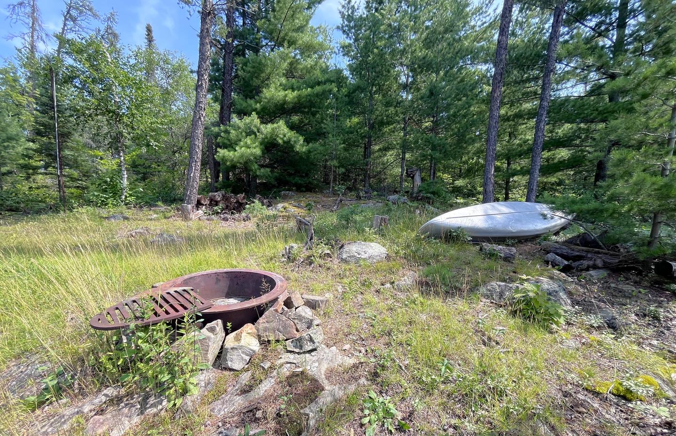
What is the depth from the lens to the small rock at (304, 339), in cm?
195.4
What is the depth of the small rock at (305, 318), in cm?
225.6
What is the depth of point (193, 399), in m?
1.558
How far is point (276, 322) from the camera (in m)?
2.043
